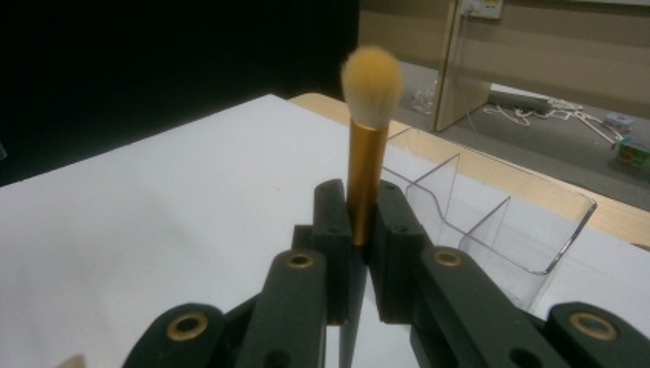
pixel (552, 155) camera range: 160 cm.
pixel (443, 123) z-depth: 180 cm.
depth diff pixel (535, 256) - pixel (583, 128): -159 cm.
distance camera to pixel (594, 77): 124 cm.
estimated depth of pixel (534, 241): 22 cm.
